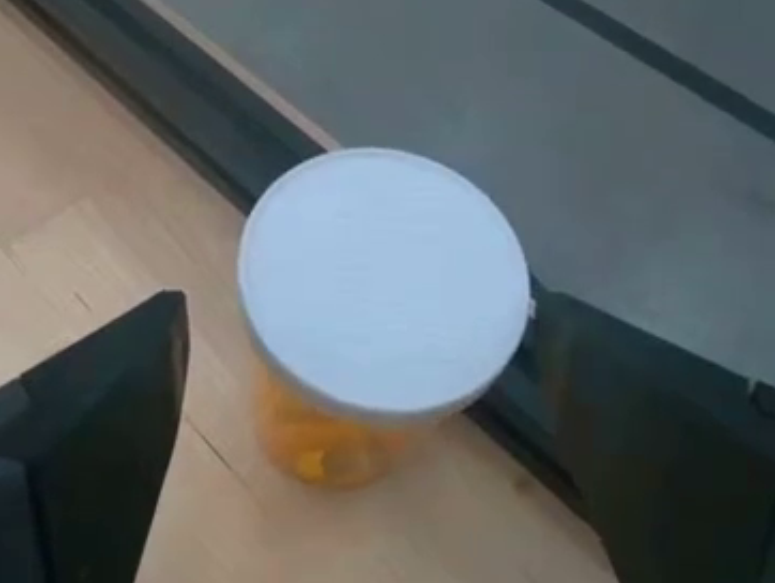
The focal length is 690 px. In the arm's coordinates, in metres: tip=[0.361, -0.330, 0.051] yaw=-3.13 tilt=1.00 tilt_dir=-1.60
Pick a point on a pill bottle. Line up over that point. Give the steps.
Pill bottle: pixel (377, 322)
Spot straight below the gripper: (367, 334)
Gap right in the picture ≈ 0.000 m
Gap up in the picture ≈ -0.005 m
Picture right, in the arm's axes = (cos(yaw), sin(yaw)) = (cos(-3.13), sin(-3.13)) = (-1.000, -0.012)
Picture up, in the arm's axes = (-sin(yaw), cos(yaw)) = (0.012, -1.000)
Move = gap right × picture right + gap up × picture up = 0.000 × (-1.000, -0.012) + (-0.005) × (0.012, -1.000) = (0.000, 0.005) m
Target = tip + move = (0.361, -0.330) + (0.000, 0.005) = (0.361, -0.325) m
Distance to move = √(0.000² + 0.005²) = 0.005 m
Lined up before moving (within 0.02 m)? 0.005 < 0.02, so yes
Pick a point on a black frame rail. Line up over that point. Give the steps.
Black frame rail: pixel (112, 41)
Spot straight below the gripper: (367, 334)
Gap right in the picture ≈ -0.063 m
Gap up in the picture ≈ 0.106 m
Picture right, in the arm's axes = (cos(yaw), sin(yaw)) = (cos(-3.13), sin(-3.13)) = (-1.000, -0.012)
Picture up, in the arm's axes = (-sin(yaw), cos(yaw)) = (0.012, -1.000)
Move = gap right × picture right + gap up × picture up = -0.063 × (-1.000, -0.012) + 0.106 × (0.012, -1.000) = (0.064, -0.105) m
Target = tip + move = (0.361, -0.330) + (0.064, -0.105) = (0.425, -0.435) m
Distance to move = √(0.064² + (-0.105)²) = 0.123 m
Lined up before moving (within 0.02 m)? 0.123 ≥ 0.02, so no
